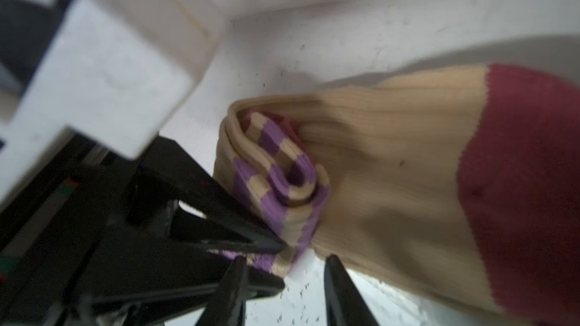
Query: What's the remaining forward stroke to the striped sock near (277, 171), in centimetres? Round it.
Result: About 2 centimetres, forward only.
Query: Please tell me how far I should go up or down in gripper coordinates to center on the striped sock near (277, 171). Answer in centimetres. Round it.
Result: Move the gripper 3 centimetres up.
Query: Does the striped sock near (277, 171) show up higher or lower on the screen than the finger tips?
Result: The striped sock near (277, 171) is higher in the picture.
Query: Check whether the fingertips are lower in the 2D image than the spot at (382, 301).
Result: No.
